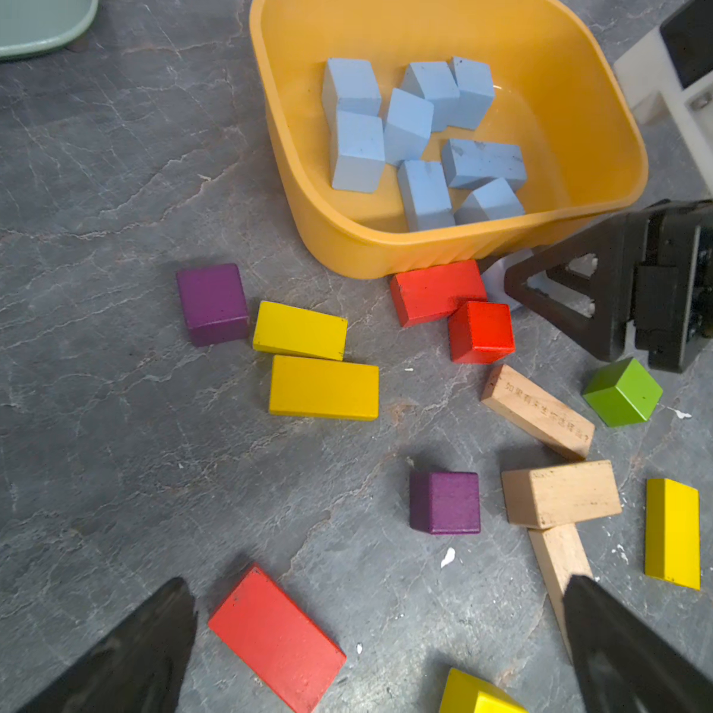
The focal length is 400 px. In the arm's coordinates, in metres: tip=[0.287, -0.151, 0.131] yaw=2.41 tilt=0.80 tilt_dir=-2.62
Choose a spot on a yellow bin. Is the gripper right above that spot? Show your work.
Yellow bin: at (557, 110)
Spot straight below the gripper: (305, 530)
Offset right in the image ≈ 0.180 m
Offset up in the image ≈ 0.285 m
Image right, in the arm's axes = (cos(yaw), sin(yaw)) = (cos(2.41), sin(2.41)) = (-0.744, 0.668)
Image up, in the arm's axes = (-sin(yaw), cos(yaw)) = (-0.668, -0.744)
Move = offset right * image right + offset up * image up = 0.180 * (-0.744, 0.668) + 0.285 * (-0.668, -0.744) = (-0.324, -0.092) m
New position = tip + move = (0.287, -0.151) + (-0.324, -0.092) = (-0.037, -0.243) m
Distance to move = sqrt((-0.324)^2 + (-0.092)^2) = 0.337 m
Lined up (within 0.02 m)? 0.337 >= 0.02, so no
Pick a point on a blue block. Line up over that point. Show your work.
Blue block: at (423, 186)
Spot straight below the gripper: (305, 530)
Offset right in the image ≈ 0.067 m
Offset up in the image ≈ 0.201 m
Image right, in the arm's axes = (cos(yaw), sin(yaw)) = (cos(2.41), sin(2.41)) = (-0.744, 0.668)
Image up, in the arm's axes = (-sin(yaw), cos(yaw)) = (-0.668, -0.744)
Move = offset right * image right + offset up * image up = 0.067 * (-0.744, 0.668) + 0.201 * (-0.668, -0.744) = (-0.184, -0.105) m
New position = tip + move = (0.287, -0.151) + (-0.184, -0.105) = (0.103, -0.256) m
Distance to move = sqrt((-0.184)^2 + (-0.105)^2) = 0.212 m
Lined up before the move (within 0.02 m)? 0.212 >= 0.02, so no
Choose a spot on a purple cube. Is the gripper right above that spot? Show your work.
Purple cube: at (442, 494)
Spot straight below the gripper: (305, 530)
Offset right in the image ≈ 0.065 m
Offset up in the image ≈ 0.017 m
Image right, in the arm's axes = (cos(yaw), sin(yaw)) = (cos(2.41), sin(2.41)) = (-0.744, 0.668)
Image up, in the arm's axes = (-sin(yaw), cos(yaw)) = (-0.668, -0.744)
Move = offset right * image right + offset up * image up = 0.065 * (-0.744, 0.668) + 0.017 * (-0.668, -0.744) = (-0.060, 0.031) m
New position = tip + move = (0.287, -0.151) + (-0.060, 0.031) = (0.227, -0.120) m
Distance to move = sqrt((-0.060)^2 + 0.031^2) = 0.068 m
Lined up (within 0.02 m)? 0.068 >= 0.02, so no
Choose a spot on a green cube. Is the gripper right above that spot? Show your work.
Green cube: at (625, 392)
Spot straight below the gripper: (305, 530)
Offset right in the image ≈ 0.198 m
Offset up in the image ≈ 0.074 m
Image right, in the arm's axes = (cos(yaw), sin(yaw)) = (cos(2.41), sin(2.41)) = (-0.744, 0.668)
Image up, in the arm's axes = (-sin(yaw), cos(yaw)) = (-0.668, -0.744)
Move = offset right * image right + offset up * image up = 0.198 * (-0.744, 0.668) + 0.074 * (-0.668, -0.744) = (-0.197, 0.077) m
New position = tip + move = (0.287, -0.151) + (-0.197, 0.077) = (0.090, -0.074) m
Distance to move = sqrt((-0.197)^2 + 0.077^2) = 0.212 m
Lined up (within 0.02 m)? 0.212 >= 0.02, so no
